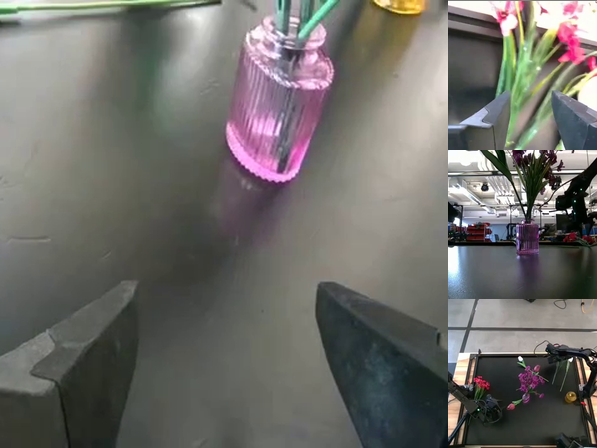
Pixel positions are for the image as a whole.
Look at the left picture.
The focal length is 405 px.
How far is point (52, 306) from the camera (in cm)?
18.4
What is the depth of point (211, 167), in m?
0.253
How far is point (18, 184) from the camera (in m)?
0.229
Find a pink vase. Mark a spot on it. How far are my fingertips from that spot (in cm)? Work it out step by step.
Where the fingertips would meet: pixel (231, 298), depth ≈ 11.0 cm
Pink vase: pixel (279, 102), depth ≈ 20.7 cm
Ahead = object depth - fingertip depth = 20.7 - 11.0 = 9.7 cm
Right of the fingertips ≈ 3.4 cm
Down from the fingertips ≈ -8.3 cm
Straight-line distance = √(ahead² + right² + down²) = √(9.7² + 3.4² + (-8.3)²) = 13.2 cm
